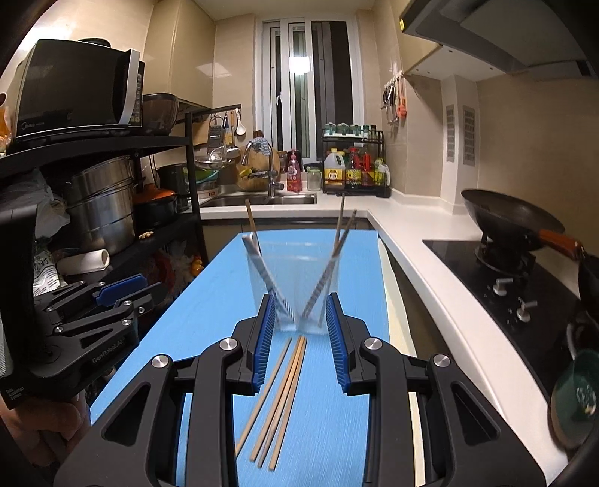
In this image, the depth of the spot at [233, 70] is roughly 125.1 cm.
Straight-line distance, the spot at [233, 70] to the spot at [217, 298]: 159.7 cm.
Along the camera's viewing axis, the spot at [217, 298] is 49.7 cm out.
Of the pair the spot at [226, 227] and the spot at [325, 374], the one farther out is the spot at [226, 227].
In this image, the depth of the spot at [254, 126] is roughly 141.8 cm.
